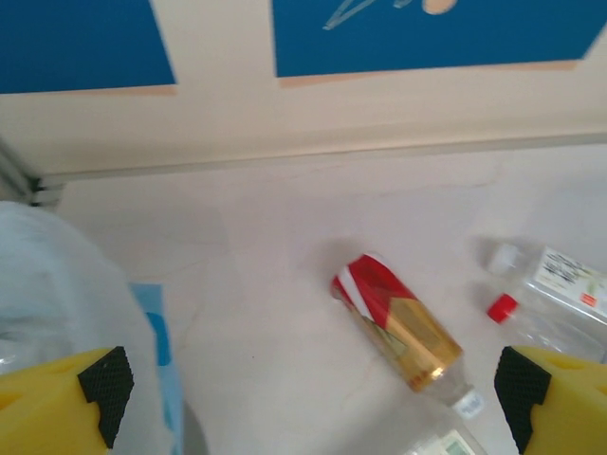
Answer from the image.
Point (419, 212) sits 512 mm from the camera.
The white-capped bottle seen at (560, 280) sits 402 mm from the camera.
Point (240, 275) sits 460 mm from the camera.
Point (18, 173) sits 540 mm from the camera.
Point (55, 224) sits 182 mm from the camera.
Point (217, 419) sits 372 mm from the camera.
